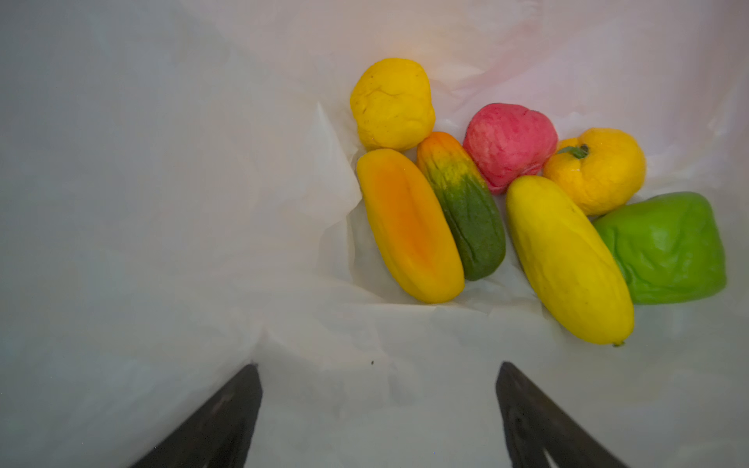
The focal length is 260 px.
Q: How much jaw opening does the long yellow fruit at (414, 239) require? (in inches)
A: Around 2.1 in.
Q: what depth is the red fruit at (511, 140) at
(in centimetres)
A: Around 20.3 cm.
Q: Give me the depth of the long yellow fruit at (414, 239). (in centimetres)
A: Around 19.0 cm.
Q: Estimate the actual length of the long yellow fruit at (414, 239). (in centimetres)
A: Around 11.8 cm.
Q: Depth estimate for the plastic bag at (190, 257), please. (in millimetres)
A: Around 216 mm.
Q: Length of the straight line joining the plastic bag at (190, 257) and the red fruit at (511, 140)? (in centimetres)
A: Around 27.1 cm.
